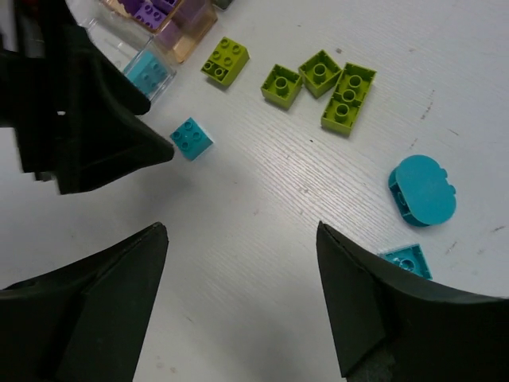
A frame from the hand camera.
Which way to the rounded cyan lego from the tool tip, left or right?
Right

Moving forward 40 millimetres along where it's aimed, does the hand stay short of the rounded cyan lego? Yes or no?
Yes

